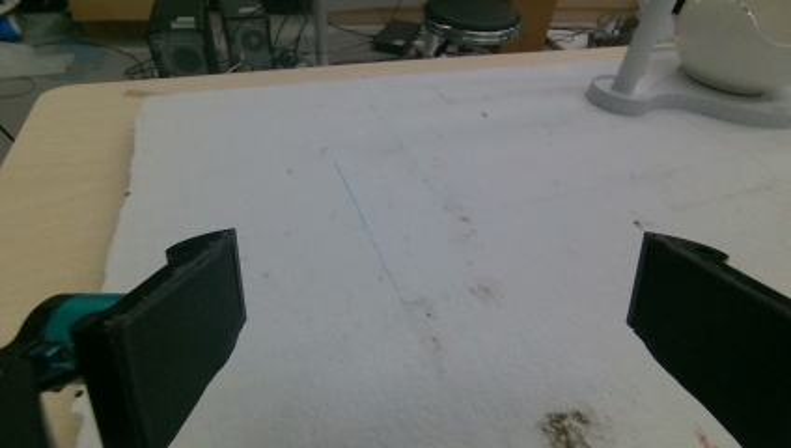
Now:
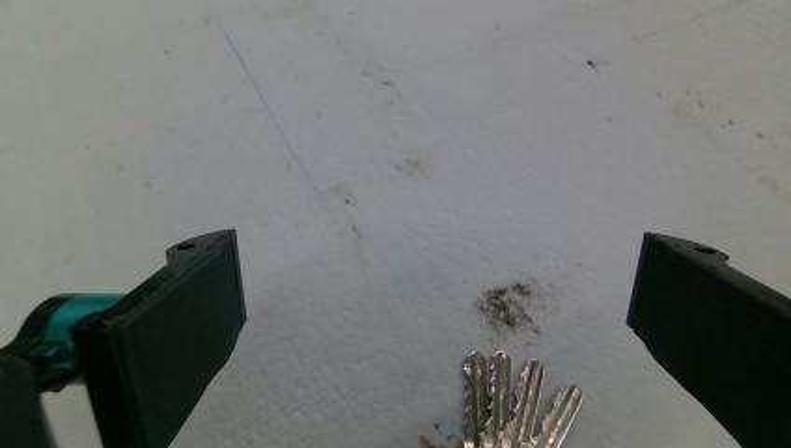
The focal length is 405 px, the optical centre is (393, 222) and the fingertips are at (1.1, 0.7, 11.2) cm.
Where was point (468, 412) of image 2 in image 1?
out of view
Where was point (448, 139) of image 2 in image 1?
[515, 272]
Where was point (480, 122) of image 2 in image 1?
[542, 261]
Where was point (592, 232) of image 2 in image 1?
[644, 373]
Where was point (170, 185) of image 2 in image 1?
[284, 279]
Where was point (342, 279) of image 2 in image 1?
[421, 382]
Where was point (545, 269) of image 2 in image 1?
[602, 402]
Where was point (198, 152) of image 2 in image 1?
[308, 254]
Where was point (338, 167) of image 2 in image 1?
[422, 283]
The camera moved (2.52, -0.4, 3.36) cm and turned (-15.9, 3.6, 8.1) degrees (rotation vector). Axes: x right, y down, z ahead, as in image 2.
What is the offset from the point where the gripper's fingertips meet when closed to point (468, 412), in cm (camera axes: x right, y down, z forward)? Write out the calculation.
Same point in image 1: out of view, so can't triangulate
Depth by eye: about 12.5 cm
Right of the camera = (x - centre x) * depth / focal length = (468 - 393) * 12.5 / 405 = 2.3 cm
Down from the camera = (y - centre y) * depth / focal length = (412 - 222) * 12.5 / 405 = 5.9 cm
From the fingertips = (right, down, depth) - fingertips = (2.3, 5.9, 12.5) - (1.1, 0.7, 11.2) = (1.2, 5.2, 1.3) cm
Would closing now pinch that exact spot? no
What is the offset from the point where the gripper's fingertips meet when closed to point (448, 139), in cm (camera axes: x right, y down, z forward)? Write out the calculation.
Same point in image 1: (515, 272)
Lens distortion: small
With the camera's turn undone = (515, 272) rotated by (15.9, -3.6, -8.1) degrees = (487, 143)
Disparity in x = 487 - 448 = 39 px
Pixels from centre = 487 - 393 = 94 px
Depth = (focal length * move right - pixels from centre * move ahead) / disparity = (405 * 2.52 - 94 * 3.36) / 39 = (1020.6 - 315.84) / 39 = 704.76 / 39 = 18.1 cm
Right of the camera = (x - centre x) * depth / focal length = (448 - 393) * 18.1 / 405 = 2.5 cm
Down from the camera = (y - centre y) * depth / focal length = (139 - 222) * 18.1 / 405 = -3.7 cm
From the fingertips = (right, down, depth) - fingertips = (2.5, -3.7, 18.1) - (1.1, 0.7, 11.2) = (1.4, -4.4, 6.9) cm
Would closing now pinch that exact spot? no
